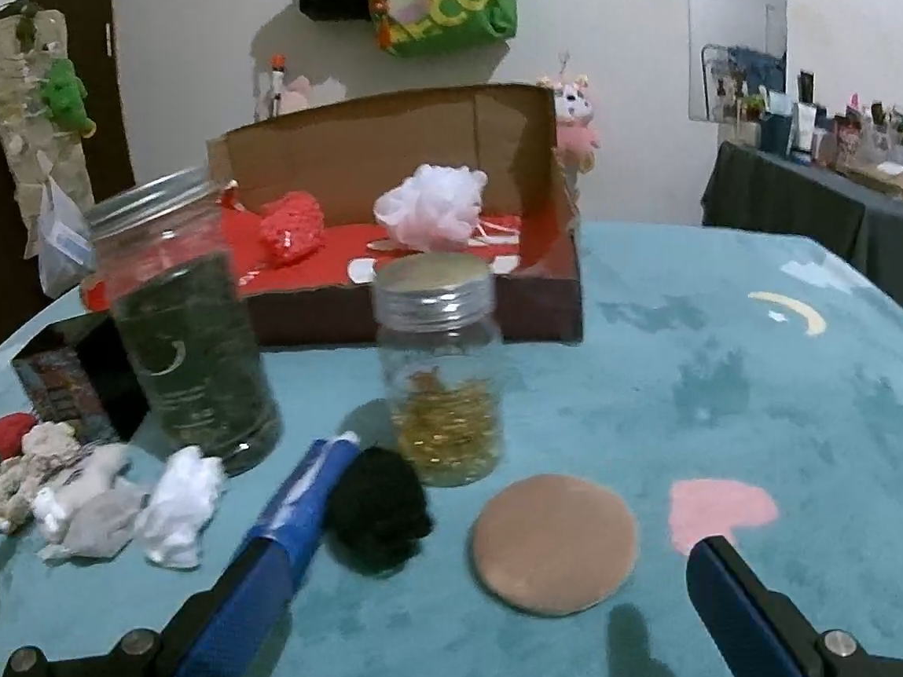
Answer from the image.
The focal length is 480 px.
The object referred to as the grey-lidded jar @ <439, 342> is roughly 0.084 meters long.
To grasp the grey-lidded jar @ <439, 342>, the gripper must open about 0.042 meters.
